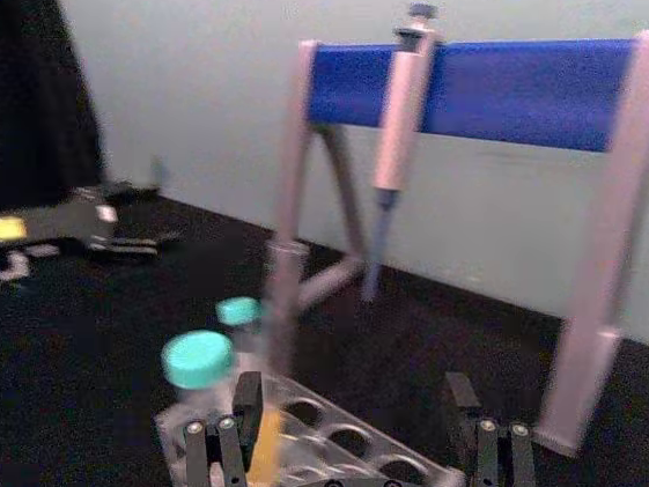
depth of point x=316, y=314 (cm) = 50.0
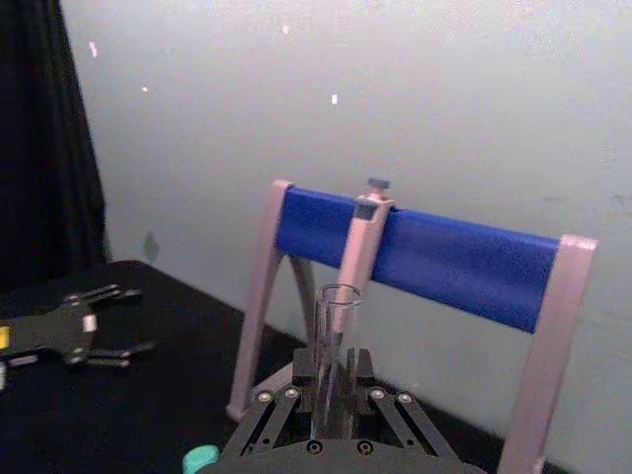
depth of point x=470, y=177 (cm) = 40.0
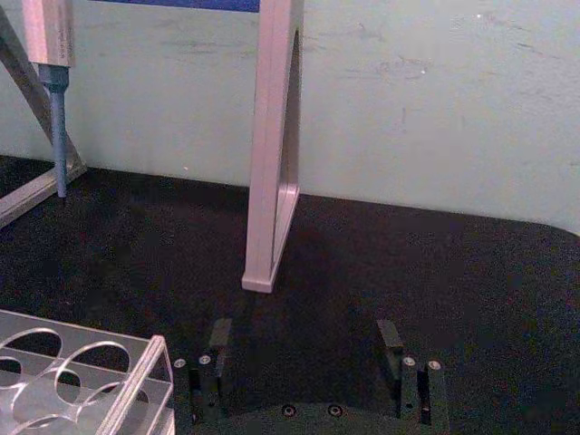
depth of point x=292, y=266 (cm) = 33.6
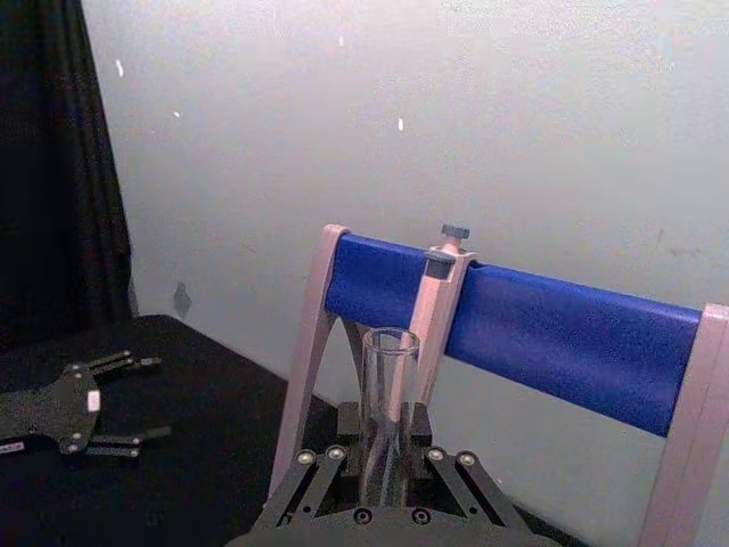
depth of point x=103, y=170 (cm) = 88.3
